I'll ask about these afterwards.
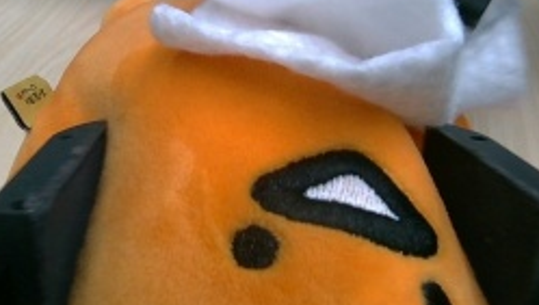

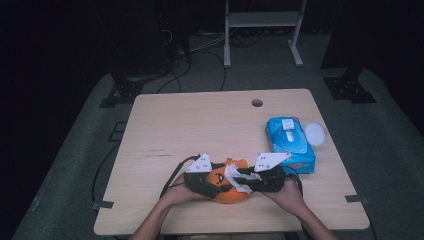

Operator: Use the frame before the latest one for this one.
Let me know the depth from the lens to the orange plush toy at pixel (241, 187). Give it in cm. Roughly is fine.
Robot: 7 cm
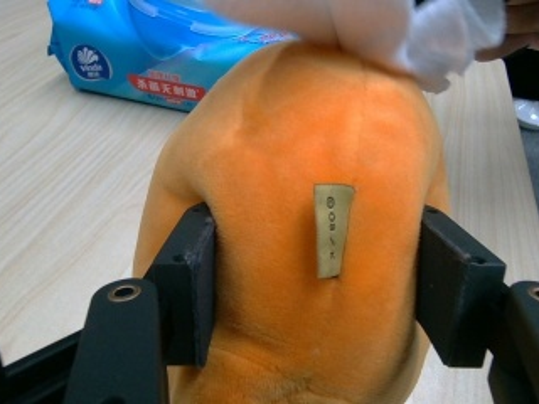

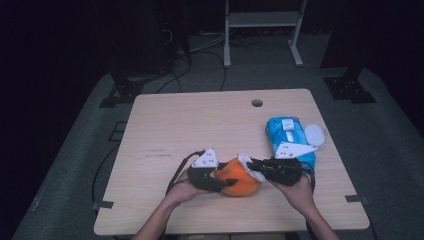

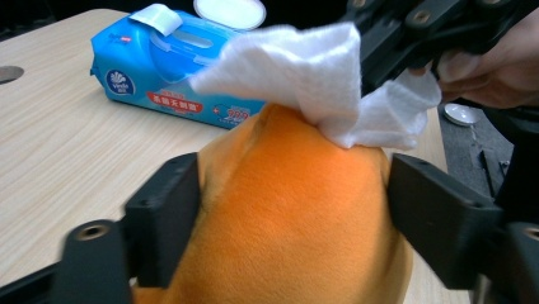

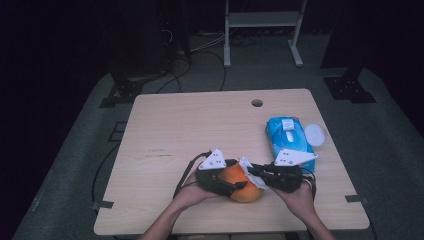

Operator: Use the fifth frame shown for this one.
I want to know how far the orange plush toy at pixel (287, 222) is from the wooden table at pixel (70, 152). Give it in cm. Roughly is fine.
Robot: 25 cm
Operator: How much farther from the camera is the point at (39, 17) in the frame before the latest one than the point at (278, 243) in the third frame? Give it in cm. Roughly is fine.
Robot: 165 cm
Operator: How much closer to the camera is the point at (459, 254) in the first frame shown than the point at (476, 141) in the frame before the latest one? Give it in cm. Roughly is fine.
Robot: 124 cm
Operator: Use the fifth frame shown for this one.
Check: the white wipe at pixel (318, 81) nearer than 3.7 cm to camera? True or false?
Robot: False
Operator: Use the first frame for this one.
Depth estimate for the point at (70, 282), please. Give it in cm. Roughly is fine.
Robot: 7 cm
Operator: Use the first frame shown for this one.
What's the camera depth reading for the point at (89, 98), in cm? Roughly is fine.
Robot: 9 cm
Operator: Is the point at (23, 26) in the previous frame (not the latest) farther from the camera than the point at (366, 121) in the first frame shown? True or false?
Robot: True
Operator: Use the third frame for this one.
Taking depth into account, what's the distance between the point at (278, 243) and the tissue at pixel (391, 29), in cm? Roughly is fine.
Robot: 7 cm
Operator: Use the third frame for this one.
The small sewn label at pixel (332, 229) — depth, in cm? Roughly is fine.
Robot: 8 cm
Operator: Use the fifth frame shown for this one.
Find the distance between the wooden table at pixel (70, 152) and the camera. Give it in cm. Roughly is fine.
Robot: 25 cm
